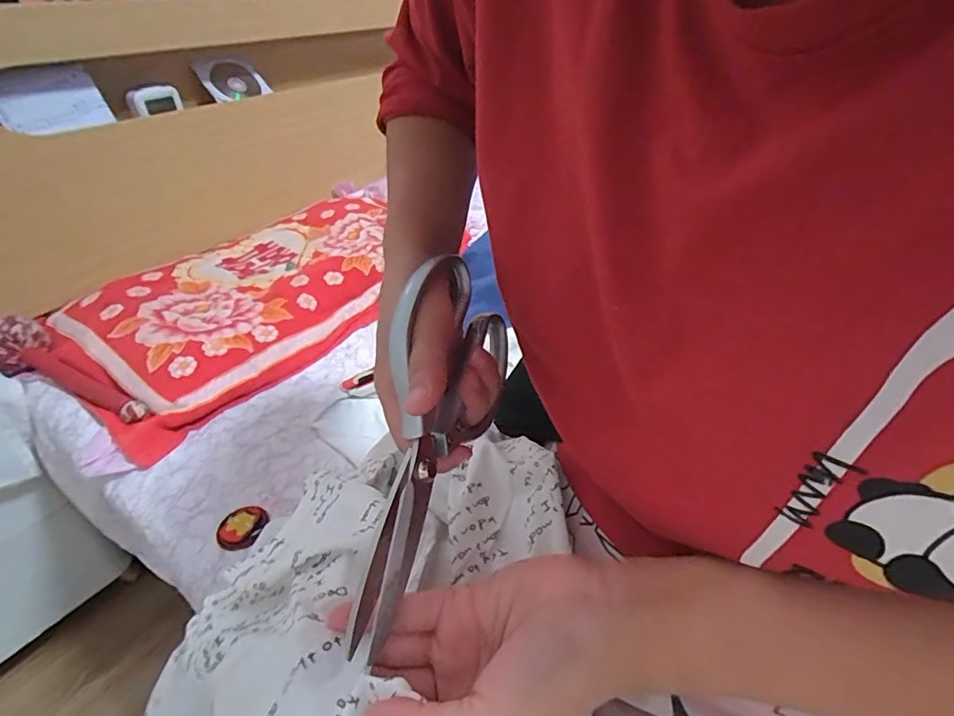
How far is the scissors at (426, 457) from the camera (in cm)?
25.9
